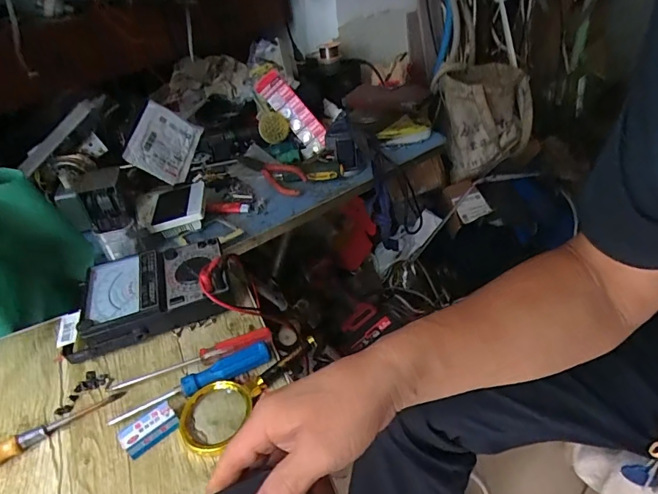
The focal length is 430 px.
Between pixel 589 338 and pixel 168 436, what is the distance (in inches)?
15.01

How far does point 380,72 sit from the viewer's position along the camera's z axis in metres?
1.102

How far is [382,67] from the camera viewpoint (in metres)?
1.107

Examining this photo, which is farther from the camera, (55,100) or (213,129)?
(213,129)

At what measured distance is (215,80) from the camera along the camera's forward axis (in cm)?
90.6

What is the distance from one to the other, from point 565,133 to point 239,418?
174.3 cm

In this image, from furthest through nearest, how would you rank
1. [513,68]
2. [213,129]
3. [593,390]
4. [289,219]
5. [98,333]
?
[513,68] > [213,129] > [289,219] > [98,333] > [593,390]

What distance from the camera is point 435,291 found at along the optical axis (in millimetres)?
1038

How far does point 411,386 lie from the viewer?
0.313 m

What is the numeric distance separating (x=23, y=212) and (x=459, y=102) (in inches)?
36.99

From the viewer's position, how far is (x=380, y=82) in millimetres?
1112

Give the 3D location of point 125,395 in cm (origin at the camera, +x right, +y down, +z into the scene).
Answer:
(-20.9, 15.2, 44.2)

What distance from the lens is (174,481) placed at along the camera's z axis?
370 mm

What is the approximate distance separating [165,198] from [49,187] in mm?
220

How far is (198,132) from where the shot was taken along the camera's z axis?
827mm

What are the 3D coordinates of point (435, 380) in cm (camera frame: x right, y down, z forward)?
(8.2, 10.2, 32.9)

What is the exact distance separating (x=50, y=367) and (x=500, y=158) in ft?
3.426

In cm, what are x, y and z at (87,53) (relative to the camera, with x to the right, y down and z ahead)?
(-50.2, -40.3, 89.4)

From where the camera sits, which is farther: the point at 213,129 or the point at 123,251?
the point at 213,129

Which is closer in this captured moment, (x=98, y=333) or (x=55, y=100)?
(x=98, y=333)

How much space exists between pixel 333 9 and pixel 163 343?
96.2cm

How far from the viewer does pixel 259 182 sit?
75.4 cm

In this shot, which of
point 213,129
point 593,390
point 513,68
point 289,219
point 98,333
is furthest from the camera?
point 513,68
